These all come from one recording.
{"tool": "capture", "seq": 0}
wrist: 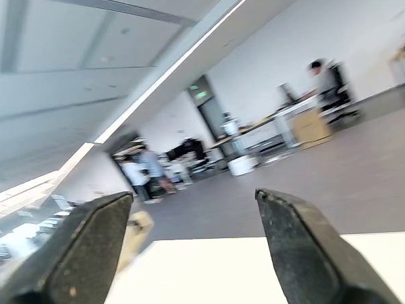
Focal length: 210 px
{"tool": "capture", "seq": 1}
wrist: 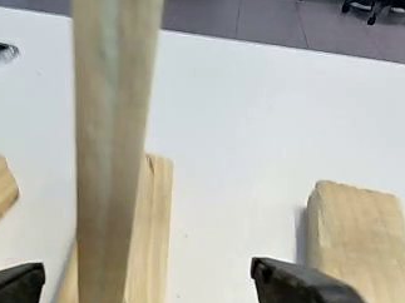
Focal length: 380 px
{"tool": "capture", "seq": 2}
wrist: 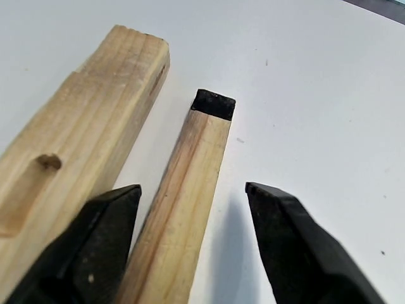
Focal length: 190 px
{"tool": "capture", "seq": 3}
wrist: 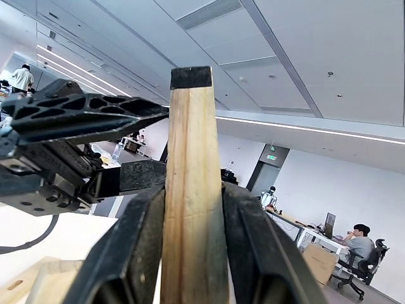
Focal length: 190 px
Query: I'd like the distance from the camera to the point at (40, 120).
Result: The photo places the point at (40, 120) at a depth of 9.6 cm.
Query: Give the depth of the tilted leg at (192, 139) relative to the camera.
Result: The camera sees the tilted leg at (192, 139) at a depth of 9.7 cm.
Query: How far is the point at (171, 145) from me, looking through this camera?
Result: The point at (171, 145) appears at a camera distance of 9.7 cm.
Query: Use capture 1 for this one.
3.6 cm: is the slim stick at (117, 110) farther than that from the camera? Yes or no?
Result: Yes
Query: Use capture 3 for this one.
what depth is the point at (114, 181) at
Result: The point at (114, 181) appears at a camera distance of 16.7 cm.
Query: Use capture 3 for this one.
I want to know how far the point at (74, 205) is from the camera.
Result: The scene depth at the point at (74, 205) is 15.4 cm.
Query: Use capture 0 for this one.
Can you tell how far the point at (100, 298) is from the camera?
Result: The range from the camera to the point at (100, 298) is 6.4 cm.
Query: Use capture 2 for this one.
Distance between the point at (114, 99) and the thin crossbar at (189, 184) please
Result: The distance separating the point at (114, 99) and the thin crossbar at (189, 184) is roughly 5.6 cm.
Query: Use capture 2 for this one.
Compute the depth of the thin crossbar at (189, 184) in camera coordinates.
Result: The camera sees the thin crossbar at (189, 184) at a depth of 9.6 cm.
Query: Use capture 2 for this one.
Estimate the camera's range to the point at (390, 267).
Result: The range from the camera to the point at (390, 267) is 10.7 cm.
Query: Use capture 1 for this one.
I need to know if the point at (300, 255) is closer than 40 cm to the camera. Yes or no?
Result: Yes
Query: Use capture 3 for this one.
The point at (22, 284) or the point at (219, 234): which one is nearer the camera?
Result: Of the point at (219, 234) and the point at (22, 284), the one nearer the lens is the point at (219, 234).
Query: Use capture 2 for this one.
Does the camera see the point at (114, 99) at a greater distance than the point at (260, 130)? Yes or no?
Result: No
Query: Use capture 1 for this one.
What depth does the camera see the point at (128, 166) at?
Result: Looking through the camera, the point at (128, 166) is about 6.3 cm away.
